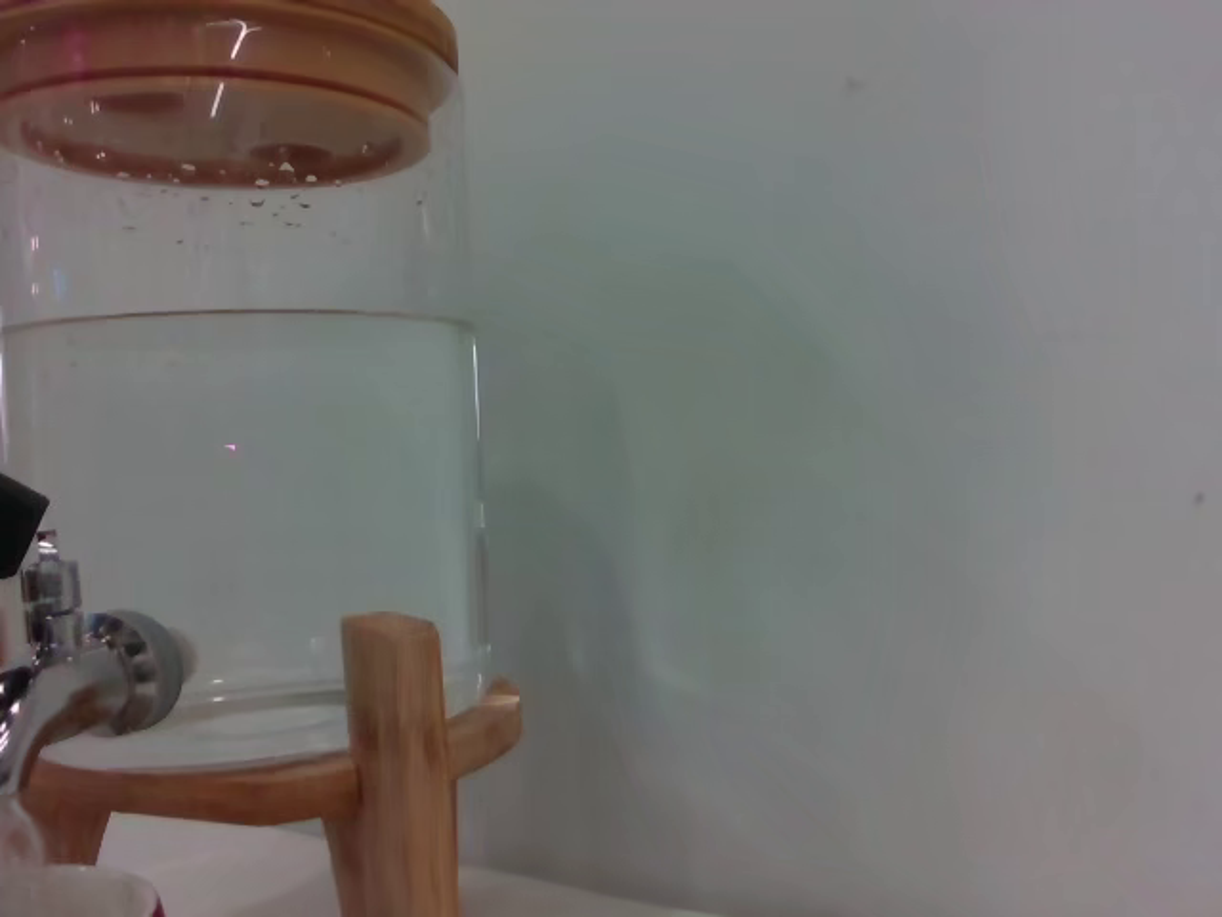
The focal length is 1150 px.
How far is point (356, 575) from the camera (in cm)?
33.5
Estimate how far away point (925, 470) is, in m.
0.41
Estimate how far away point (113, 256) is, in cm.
31.9
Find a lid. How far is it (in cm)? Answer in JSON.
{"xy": [260, 94], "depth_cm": 32.2}
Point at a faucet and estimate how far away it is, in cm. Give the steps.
Position in the image: (104, 673)
Edge pixels: (27, 637), (172, 637)
Size in pixels = 172 - 27 = 145 px
True size ~ 3.7 cm
Depth = focal length * true size / size in pixels = 1150 * 3.7 / 145 = 29.3 cm
